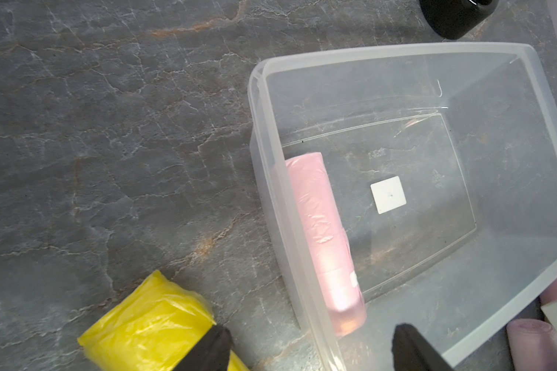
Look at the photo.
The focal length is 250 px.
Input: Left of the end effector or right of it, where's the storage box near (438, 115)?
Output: right
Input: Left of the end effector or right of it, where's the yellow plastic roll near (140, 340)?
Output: left
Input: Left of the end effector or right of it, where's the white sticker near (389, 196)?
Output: right
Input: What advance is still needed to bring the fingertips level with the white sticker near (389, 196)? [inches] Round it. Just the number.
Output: 7
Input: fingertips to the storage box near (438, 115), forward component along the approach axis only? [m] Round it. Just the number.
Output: 0.27
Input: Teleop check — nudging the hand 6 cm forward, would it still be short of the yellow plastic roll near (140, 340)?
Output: No
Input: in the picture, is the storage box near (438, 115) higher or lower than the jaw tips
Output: Higher
